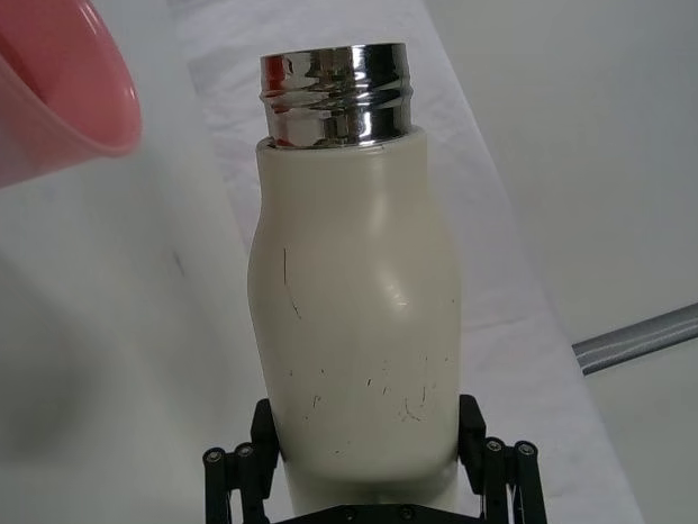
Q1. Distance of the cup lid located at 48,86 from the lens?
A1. 14.4 centimeters

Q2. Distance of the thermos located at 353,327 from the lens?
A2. 12.4 centimeters

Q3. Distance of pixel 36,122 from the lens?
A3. 9.9 centimeters

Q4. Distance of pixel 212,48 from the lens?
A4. 59.6 centimeters

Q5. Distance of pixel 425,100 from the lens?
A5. 55.2 centimeters

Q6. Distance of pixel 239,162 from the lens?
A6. 57.3 centimeters

